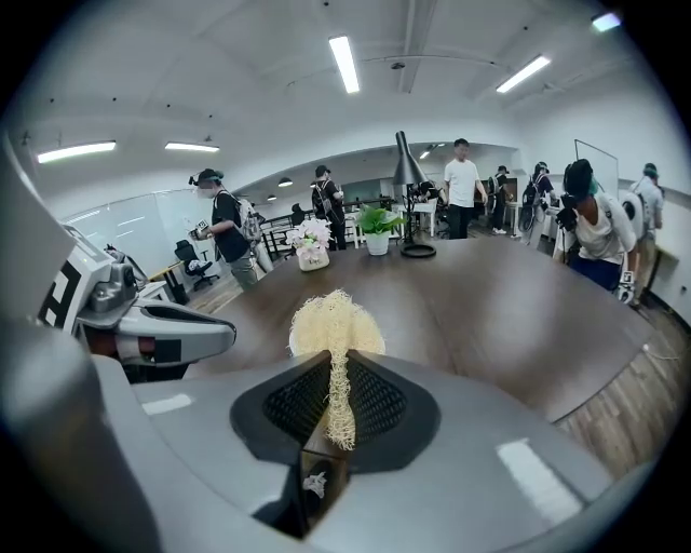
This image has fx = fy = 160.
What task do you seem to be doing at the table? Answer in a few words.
Picking up stringy, noodle-like material
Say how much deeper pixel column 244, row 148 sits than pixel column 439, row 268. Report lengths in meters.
2.6
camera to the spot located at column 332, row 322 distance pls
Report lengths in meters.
0.1
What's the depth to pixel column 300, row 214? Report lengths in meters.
3.3
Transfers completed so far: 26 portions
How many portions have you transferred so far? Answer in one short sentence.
I have transferred 26 portions so far.
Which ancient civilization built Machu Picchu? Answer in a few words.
The Inca
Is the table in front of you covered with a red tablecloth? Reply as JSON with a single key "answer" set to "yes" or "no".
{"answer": "no"}
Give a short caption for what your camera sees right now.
Robot gripper at work in a busy room
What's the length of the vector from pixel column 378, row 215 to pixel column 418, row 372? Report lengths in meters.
0.6
